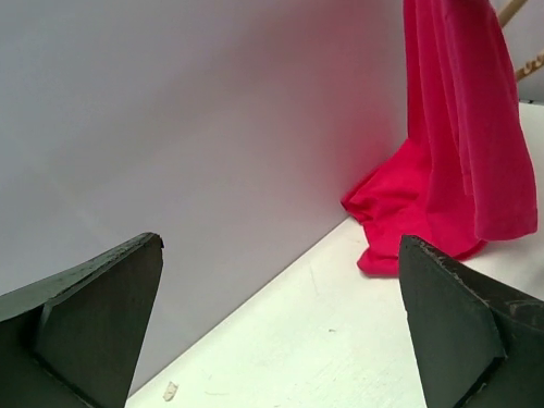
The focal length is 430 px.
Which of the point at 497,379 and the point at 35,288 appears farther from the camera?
the point at 35,288

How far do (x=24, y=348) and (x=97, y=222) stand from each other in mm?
542

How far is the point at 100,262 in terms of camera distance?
0.12 meters

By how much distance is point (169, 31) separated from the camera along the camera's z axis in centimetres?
55.0

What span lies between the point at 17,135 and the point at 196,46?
0.800ft

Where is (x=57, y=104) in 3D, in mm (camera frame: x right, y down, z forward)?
(-257, -119, 520)

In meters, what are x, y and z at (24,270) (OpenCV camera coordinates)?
(-0.318, 0.085, 0.563)

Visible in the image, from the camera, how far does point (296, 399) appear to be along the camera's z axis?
555 mm

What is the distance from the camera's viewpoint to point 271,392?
58.0 cm

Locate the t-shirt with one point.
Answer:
(466, 126)

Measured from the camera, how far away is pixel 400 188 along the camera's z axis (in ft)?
2.42

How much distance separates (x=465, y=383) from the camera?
8.9cm

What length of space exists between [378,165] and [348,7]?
0.28 m

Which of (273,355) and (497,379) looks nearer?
(497,379)

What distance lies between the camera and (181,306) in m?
0.68

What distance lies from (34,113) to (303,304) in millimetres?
452

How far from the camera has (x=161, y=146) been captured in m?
0.59

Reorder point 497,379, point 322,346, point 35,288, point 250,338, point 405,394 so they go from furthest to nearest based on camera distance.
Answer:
point 250,338, point 322,346, point 405,394, point 35,288, point 497,379
